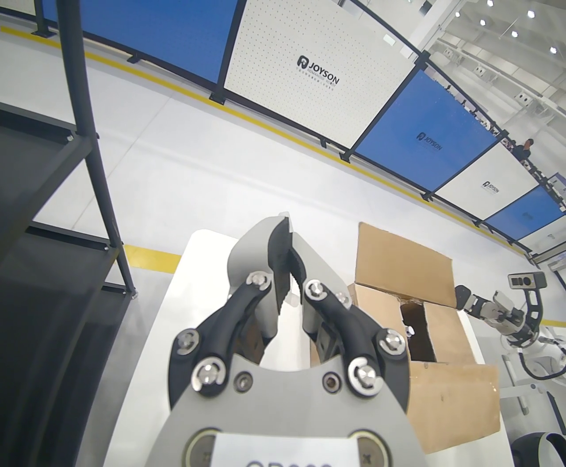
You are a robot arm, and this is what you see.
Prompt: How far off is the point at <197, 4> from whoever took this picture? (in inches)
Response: Approx. 54.9 in.

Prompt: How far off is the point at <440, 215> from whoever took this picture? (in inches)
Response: Approx. 109.7 in.

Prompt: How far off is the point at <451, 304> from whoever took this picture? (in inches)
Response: Approx. 18.2 in.

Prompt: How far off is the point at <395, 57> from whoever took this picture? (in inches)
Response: Approx. 65.6 in.

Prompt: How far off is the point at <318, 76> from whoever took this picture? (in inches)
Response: Approx. 70.9 in.

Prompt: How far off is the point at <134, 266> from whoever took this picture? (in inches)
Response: Approx. 35.7 in.

